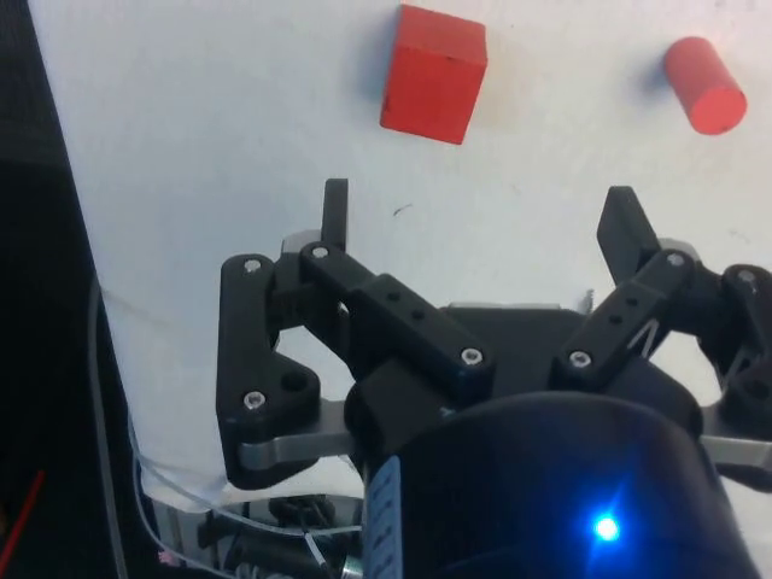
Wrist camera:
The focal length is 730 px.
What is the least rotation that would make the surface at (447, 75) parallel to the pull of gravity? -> 87 deg
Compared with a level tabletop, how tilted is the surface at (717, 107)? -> 3 deg
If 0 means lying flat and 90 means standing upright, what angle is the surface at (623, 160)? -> 0 deg
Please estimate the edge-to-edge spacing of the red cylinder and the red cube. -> 10.4 centimeters
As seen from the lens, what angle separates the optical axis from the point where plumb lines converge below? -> 42 deg
